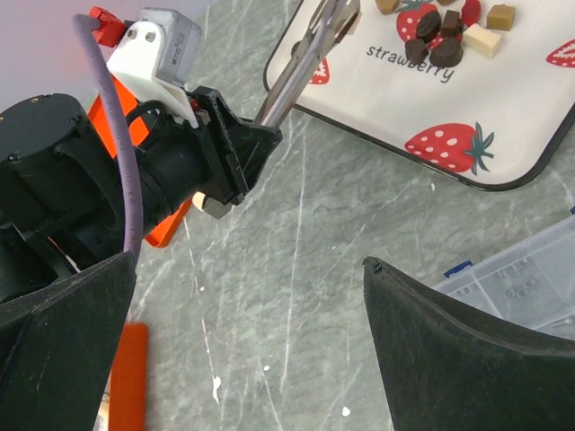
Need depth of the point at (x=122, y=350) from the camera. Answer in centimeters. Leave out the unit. 53.8
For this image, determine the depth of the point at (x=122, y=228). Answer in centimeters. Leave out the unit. 25.6
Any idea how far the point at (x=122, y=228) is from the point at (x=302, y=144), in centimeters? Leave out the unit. 30.8
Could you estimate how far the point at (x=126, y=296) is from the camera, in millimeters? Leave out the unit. 137
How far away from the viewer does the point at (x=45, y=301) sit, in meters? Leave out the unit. 0.090
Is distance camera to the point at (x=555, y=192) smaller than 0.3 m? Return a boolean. false
